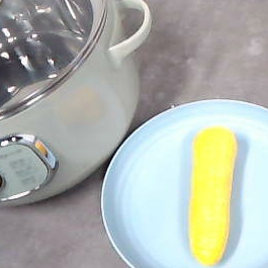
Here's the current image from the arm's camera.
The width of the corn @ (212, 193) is 3.4 centimeters.
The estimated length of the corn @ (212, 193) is 12.8 centimeters.
